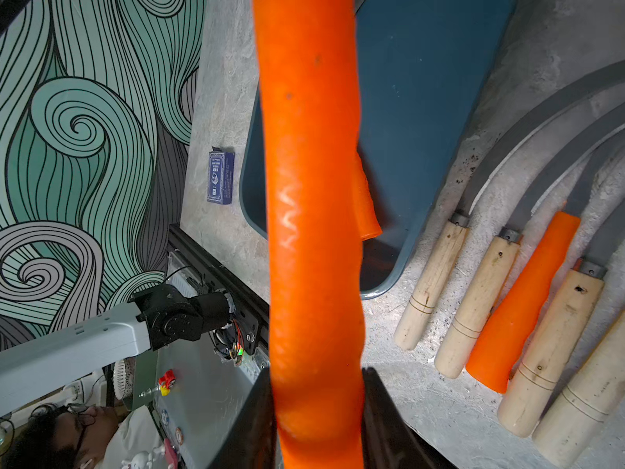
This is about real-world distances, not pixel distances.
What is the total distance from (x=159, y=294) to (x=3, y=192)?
0.34m

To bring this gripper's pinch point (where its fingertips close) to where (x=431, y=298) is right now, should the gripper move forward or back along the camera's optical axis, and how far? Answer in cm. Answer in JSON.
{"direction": "forward", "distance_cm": 15.2}

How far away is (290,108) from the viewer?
0.201ft

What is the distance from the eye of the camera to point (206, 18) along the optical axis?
0.55 m

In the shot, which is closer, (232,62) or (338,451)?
(338,451)

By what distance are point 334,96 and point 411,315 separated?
24.0 centimetres

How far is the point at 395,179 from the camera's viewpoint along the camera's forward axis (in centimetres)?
28.7

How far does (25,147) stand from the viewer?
1.531ft

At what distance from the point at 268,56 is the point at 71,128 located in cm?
63.9

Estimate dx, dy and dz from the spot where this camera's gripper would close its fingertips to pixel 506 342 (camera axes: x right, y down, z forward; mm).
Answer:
(155, 32, 117)

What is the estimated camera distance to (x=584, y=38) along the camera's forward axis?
19.0 centimetres

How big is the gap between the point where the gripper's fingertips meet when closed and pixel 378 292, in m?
0.14

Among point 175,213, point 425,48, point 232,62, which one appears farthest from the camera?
point 175,213

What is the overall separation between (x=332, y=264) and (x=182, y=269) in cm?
64.9

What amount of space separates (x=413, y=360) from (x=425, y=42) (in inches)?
12.09

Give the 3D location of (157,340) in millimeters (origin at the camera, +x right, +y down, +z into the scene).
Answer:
(-229, 146, 392)

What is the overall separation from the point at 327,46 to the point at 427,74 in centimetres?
25.9

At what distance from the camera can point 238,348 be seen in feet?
1.53

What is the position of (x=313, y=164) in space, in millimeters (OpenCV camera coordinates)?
(0, -16, 63)

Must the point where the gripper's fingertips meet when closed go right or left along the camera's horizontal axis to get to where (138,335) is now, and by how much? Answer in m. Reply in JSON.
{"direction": "left", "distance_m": 0.241}

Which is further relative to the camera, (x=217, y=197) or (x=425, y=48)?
(x=217, y=197)

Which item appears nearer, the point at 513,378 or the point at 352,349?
the point at 352,349

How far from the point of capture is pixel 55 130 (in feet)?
1.59

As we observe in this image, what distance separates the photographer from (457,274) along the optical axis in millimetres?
251

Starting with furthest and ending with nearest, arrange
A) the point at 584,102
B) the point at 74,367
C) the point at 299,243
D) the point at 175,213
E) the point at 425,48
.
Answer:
the point at 175,213 → the point at 74,367 → the point at 425,48 → the point at 584,102 → the point at 299,243

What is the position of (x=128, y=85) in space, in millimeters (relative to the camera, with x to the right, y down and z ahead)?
(-370, -279, 532)

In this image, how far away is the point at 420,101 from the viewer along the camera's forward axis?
0.27 m
